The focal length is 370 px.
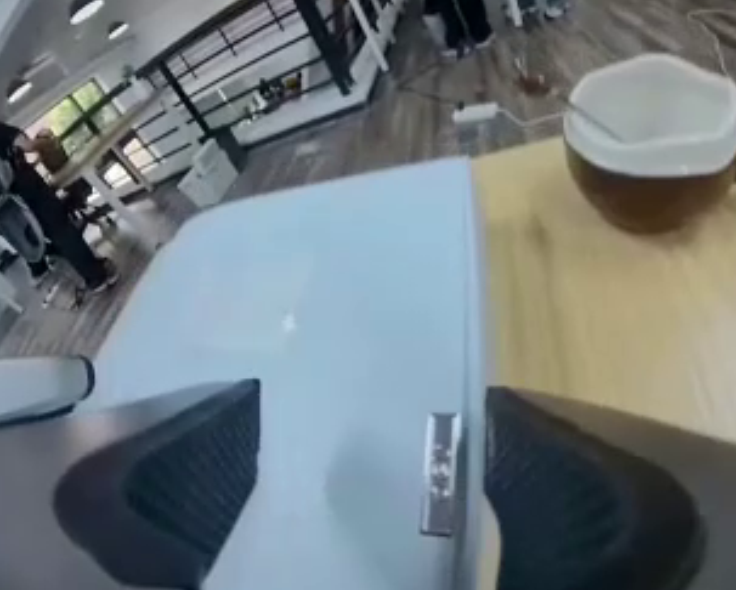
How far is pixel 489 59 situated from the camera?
6.559 ft

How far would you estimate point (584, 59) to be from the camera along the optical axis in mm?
1579

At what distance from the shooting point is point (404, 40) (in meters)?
2.945

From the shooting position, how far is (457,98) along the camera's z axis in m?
1.842

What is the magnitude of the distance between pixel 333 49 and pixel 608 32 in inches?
72.47

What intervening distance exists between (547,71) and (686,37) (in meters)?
0.881

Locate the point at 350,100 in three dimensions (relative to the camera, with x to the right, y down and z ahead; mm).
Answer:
(-124, -1333, 2291)

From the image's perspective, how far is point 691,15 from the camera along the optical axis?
54.99 inches

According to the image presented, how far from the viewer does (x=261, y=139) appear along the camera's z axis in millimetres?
2590

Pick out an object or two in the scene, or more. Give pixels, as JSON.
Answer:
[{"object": "mug", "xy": [659, 144]}, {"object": "small pale-wood worktop", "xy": [732, 309]}]

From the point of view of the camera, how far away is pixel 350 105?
2.266 metres

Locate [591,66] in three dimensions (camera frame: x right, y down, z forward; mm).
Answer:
(1217, -1163, 1518)

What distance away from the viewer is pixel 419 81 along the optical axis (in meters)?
2.213
